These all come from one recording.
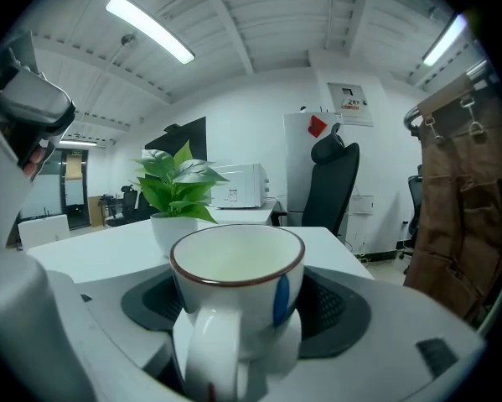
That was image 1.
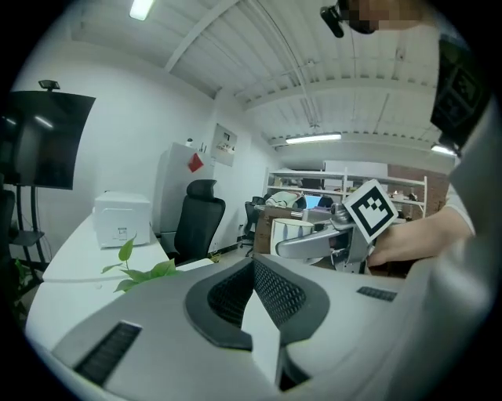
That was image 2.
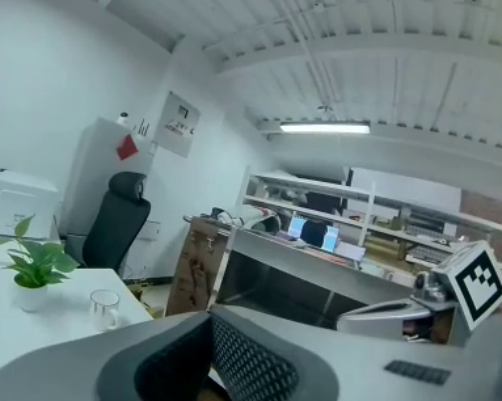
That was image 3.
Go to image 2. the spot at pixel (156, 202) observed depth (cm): 100.6
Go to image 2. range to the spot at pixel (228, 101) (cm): 167.2
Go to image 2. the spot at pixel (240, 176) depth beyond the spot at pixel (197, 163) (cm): 107.1
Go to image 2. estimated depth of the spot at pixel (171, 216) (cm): 95.1
